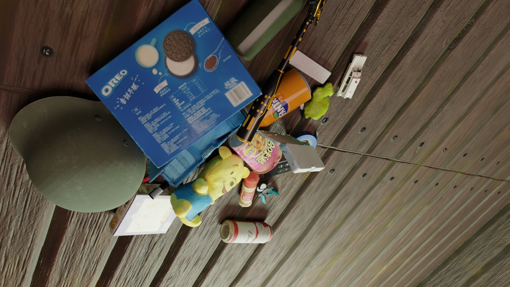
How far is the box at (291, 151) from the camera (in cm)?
85.6
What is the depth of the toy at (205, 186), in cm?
87.5
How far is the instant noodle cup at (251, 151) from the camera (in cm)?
87.6
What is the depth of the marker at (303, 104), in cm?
88.8
